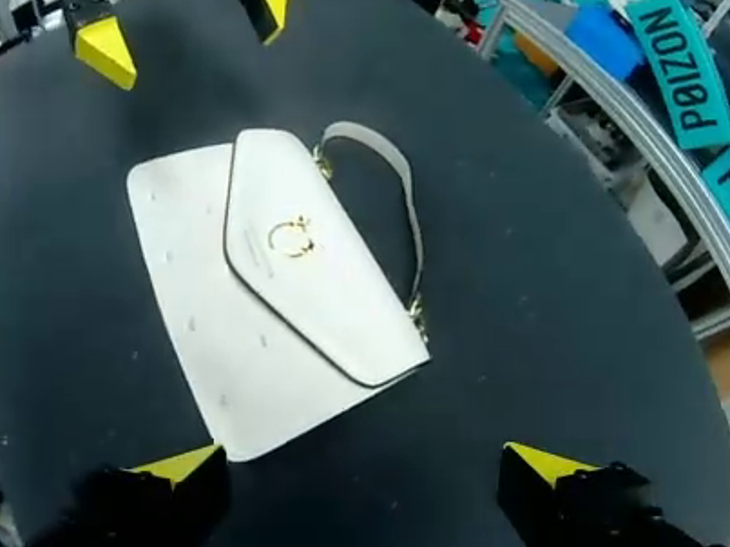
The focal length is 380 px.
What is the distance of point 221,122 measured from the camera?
0.328 metres

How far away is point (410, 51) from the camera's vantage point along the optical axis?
0.450 m

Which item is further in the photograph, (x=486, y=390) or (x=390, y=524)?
(x=486, y=390)

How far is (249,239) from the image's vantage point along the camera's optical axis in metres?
0.215

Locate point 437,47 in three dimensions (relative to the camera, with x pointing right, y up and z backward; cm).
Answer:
(10.2, 32.5, -47.3)

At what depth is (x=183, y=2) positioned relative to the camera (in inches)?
16.96

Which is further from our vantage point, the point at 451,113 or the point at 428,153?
the point at 451,113

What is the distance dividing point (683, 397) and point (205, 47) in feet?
2.277

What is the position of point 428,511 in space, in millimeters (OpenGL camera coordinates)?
(43, -157, -217)

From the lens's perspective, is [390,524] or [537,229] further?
[537,229]

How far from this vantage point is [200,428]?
0.700ft

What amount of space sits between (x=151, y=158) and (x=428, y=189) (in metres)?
0.252

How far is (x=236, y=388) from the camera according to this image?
7.06 inches

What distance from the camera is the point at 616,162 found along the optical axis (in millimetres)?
1062

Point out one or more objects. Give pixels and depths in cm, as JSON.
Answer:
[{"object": "bag", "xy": [281, 285], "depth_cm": 20.9}]

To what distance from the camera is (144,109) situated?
0.319 metres

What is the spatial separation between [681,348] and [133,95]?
687mm

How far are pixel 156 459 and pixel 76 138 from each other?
0.318 metres
